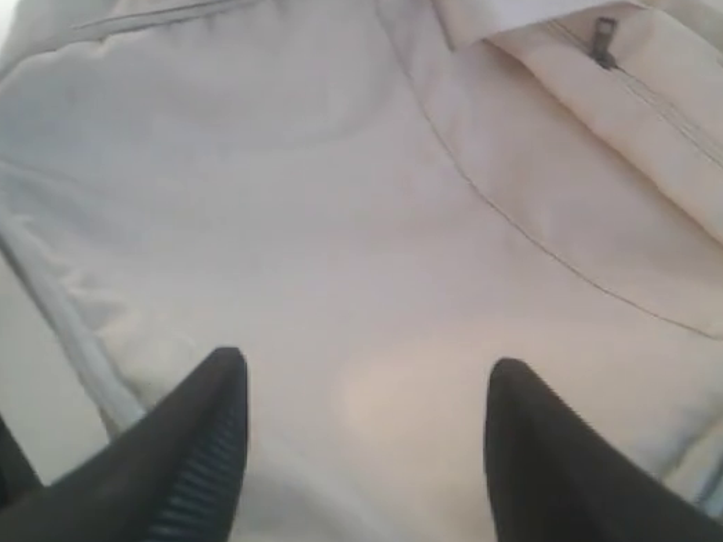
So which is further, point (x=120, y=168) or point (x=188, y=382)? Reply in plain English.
Ranking point (x=120, y=168) and point (x=188, y=382) by depth, the farther comes out as point (x=120, y=168).
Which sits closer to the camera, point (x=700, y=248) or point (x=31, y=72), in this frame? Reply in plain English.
From the camera's viewpoint, the closer of point (x=700, y=248) and point (x=31, y=72) is point (x=31, y=72).
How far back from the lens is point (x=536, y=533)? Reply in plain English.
From the lens, point (x=536, y=533) is about 9.4 centimetres away.
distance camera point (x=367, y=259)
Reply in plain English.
The range from the camera to point (x=367, y=259) is 33.1 centimetres.
